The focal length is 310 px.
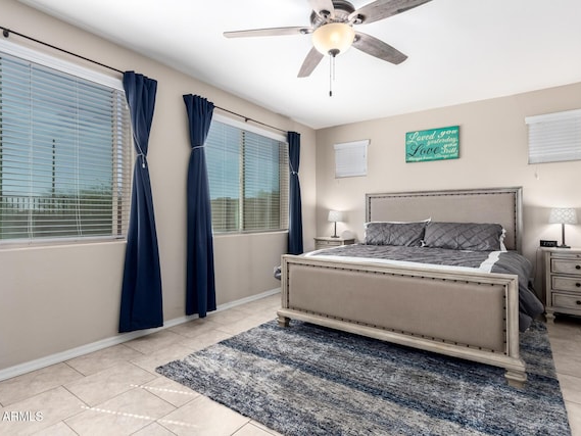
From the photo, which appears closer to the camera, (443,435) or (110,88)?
(443,435)

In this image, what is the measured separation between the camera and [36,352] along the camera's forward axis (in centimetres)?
230

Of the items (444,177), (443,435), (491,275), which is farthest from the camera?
(444,177)

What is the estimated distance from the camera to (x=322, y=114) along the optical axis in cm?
464

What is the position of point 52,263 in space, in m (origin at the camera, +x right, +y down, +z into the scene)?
(-1.77, 0.34, 2.37)

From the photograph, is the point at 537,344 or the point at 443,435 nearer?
the point at 443,435

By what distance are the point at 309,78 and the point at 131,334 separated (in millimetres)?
3075

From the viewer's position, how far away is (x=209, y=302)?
341 centimetres

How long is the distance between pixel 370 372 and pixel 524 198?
3.01 metres

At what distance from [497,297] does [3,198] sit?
11.2 ft

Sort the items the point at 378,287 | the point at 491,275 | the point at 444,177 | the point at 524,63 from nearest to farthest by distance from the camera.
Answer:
the point at 491,275 → the point at 378,287 → the point at 524,63 → the point at 444,177

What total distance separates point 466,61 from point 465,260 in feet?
6.21

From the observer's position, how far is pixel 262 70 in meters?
3.22

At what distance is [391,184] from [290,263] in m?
2.39

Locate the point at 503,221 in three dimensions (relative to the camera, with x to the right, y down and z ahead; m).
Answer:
(2.59, 0.04, 3.74)

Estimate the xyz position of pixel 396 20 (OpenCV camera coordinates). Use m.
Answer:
(0.80, -1.48, 2.33)

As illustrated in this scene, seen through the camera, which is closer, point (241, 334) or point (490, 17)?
point (490, 17)

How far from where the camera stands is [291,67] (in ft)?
10.3

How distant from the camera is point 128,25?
2.50m

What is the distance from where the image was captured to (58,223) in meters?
2.46

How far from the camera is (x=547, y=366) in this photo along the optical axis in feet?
7.35

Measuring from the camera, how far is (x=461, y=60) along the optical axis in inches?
116

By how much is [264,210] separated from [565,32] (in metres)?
3.53
